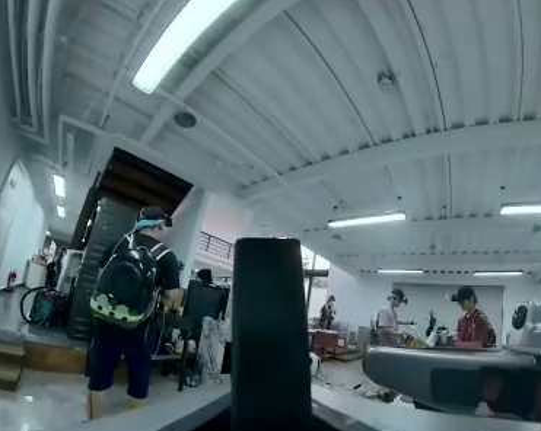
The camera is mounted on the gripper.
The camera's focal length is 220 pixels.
camera distance the point at (293, 194) minus the point at (89, 297) (m): 1.67
depth of the point at (178, 245) (m): 3.16
the point at (295, 197) depth (from camera) (m): 3.58
closer to camera (the point at (410, 112) vs the point at (76, 268)): point at (410, 112)
the point at (359, 134) distance from viewpoint (m): 2.20
est. distance the point at (293, 194) to the point at (178, 245) (m): 1.94
real distance the point at (410, 112) to the point at (359, 134) (m): 0.54
